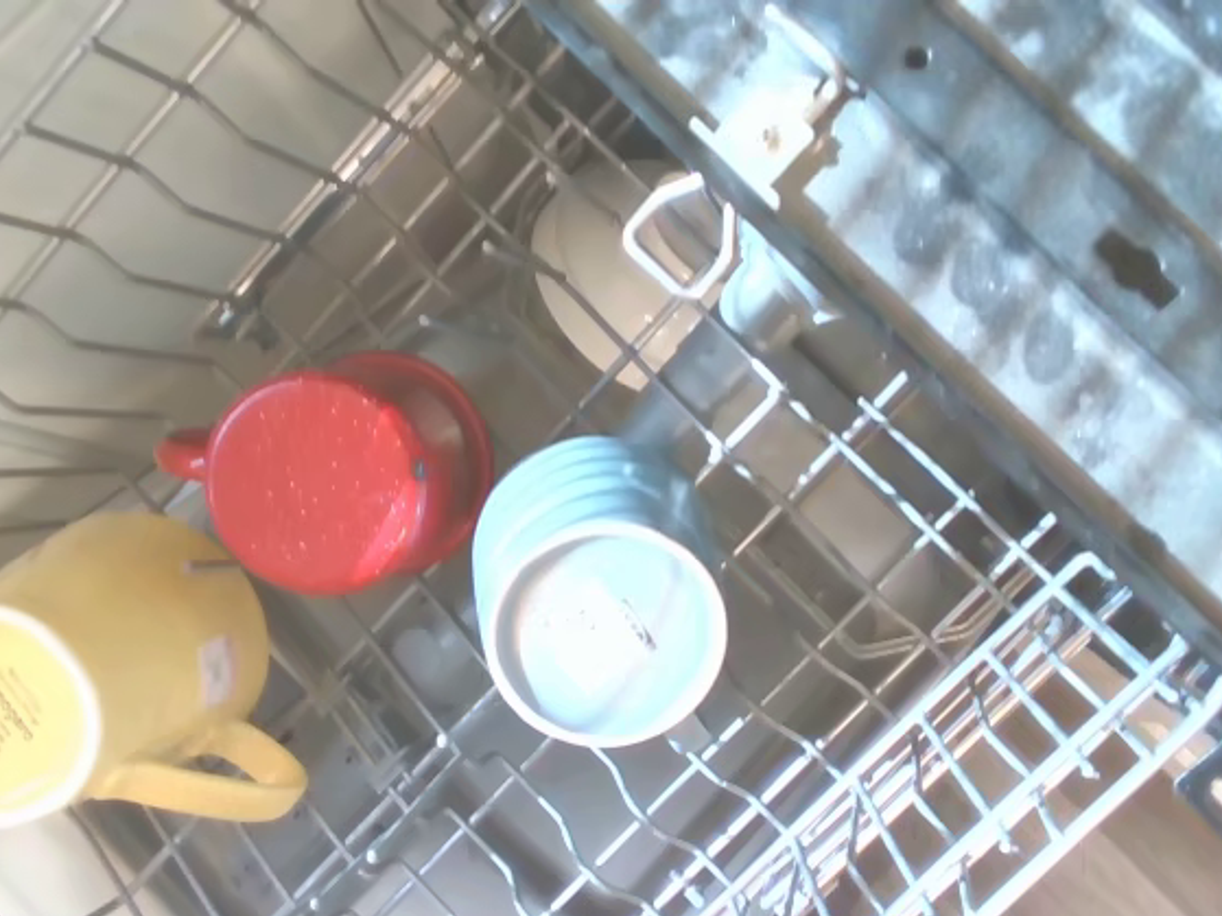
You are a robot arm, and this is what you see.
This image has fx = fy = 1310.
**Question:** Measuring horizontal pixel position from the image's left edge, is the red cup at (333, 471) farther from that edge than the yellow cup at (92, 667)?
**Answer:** yes

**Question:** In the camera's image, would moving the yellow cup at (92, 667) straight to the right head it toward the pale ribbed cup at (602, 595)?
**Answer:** yes

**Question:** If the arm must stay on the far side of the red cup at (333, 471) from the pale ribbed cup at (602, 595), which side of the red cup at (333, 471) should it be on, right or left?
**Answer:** left

